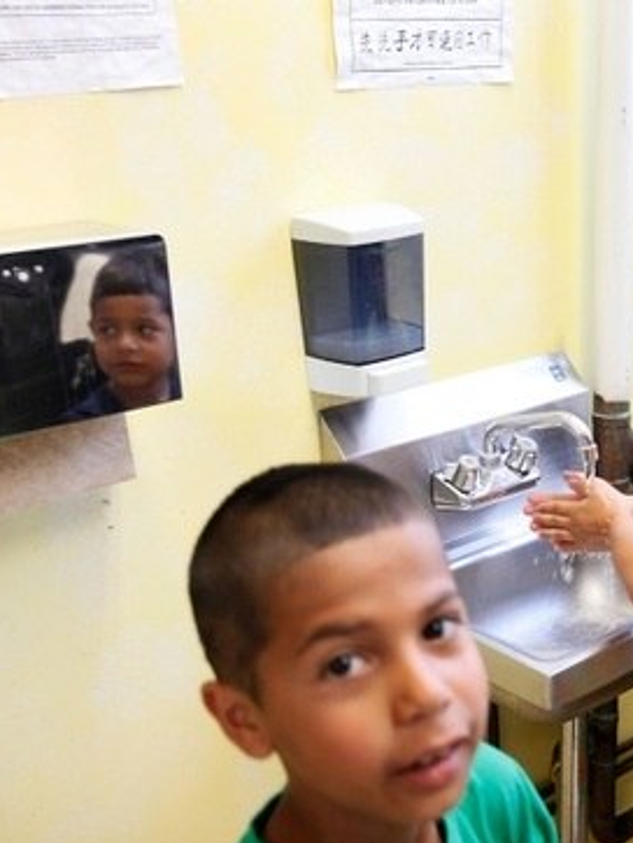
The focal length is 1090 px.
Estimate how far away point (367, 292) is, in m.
1.286
